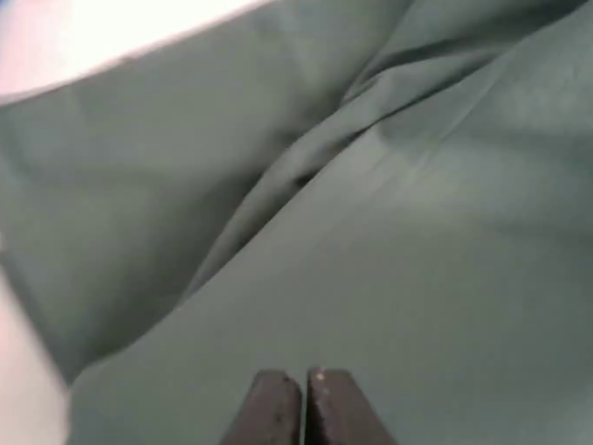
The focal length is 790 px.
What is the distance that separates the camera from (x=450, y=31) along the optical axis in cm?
34.7

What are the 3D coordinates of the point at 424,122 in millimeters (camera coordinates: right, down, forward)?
(55, -42, 337)

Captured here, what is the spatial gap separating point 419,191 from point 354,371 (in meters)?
0.081

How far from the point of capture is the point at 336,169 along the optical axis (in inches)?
13.29

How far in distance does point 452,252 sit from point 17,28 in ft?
0.683

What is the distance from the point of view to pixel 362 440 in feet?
0.301

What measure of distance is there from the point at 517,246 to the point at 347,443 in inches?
10.28

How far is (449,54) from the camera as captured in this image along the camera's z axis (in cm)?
34.6

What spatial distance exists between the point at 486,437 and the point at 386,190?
111mm

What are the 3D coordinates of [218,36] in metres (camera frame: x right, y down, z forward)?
(-0.034, -0.081, 0.342)

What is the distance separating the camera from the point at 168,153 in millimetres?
339

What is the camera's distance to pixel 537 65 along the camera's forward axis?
13.27 inches

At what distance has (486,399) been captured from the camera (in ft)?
1.080

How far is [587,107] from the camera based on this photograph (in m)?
0.337

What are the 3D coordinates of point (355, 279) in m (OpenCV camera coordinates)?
(0.025, 0.024, 0.336)

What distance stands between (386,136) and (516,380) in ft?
0.380

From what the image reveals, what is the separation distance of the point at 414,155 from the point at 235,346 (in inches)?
4.40

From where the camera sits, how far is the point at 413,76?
344 mm
